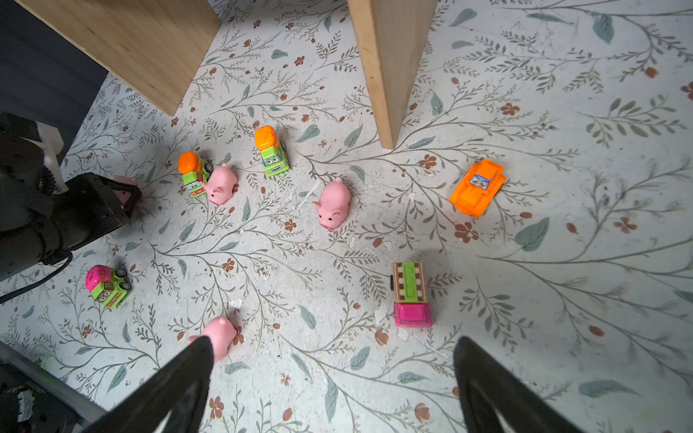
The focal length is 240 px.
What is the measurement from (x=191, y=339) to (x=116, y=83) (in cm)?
55.9

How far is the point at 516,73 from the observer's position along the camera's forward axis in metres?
0.249

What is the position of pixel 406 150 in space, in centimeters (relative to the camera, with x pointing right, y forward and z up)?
(7.8, 26.2, 6.1)

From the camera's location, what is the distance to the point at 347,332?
226mm

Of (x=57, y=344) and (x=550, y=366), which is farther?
(x=57, y=344)

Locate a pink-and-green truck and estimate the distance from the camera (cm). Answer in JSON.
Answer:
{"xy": [412, 294], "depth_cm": 18.9}

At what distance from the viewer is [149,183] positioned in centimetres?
38.5

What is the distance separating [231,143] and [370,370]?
12.61 inches

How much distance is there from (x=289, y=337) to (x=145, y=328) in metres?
0.199

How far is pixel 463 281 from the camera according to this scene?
8.21 inches

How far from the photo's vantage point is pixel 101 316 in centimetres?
33.1

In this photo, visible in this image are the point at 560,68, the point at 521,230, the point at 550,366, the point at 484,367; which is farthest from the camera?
the point at 560,68

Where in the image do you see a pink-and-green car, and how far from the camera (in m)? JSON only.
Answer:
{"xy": [107, 287], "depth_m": 0.308}

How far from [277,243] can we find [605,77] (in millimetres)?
352

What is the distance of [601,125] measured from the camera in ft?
0.693

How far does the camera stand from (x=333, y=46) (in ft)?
1.139

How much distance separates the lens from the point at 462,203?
21.2cm

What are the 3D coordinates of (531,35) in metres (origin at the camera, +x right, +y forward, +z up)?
(0.209, 0.256, 0.173)

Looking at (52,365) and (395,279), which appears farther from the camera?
(52,365)

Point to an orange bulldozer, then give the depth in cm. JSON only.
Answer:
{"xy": [477, 186], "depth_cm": 20.3}
